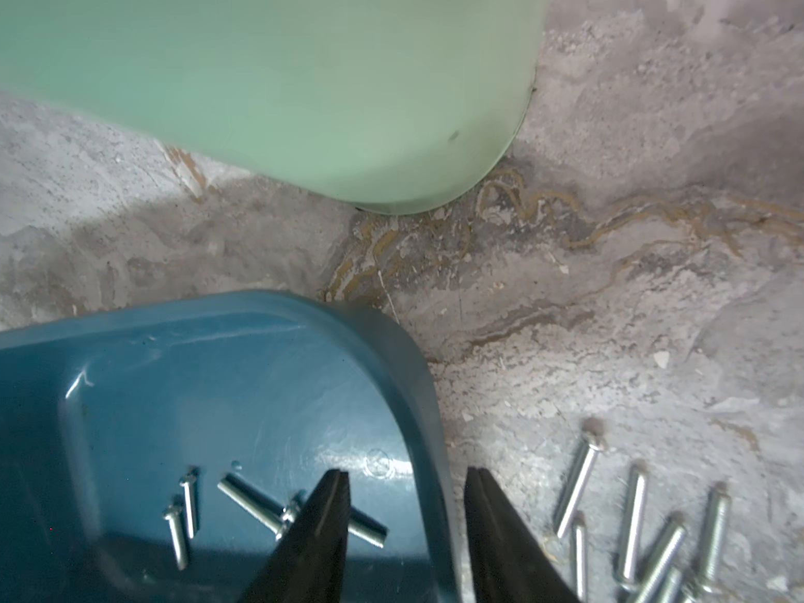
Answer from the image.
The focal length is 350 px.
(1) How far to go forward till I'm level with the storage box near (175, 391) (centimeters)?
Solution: 7.7
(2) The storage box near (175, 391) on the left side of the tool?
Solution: yes
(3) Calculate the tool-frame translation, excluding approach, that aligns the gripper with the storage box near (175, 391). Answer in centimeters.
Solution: left 12.5; down 3.8
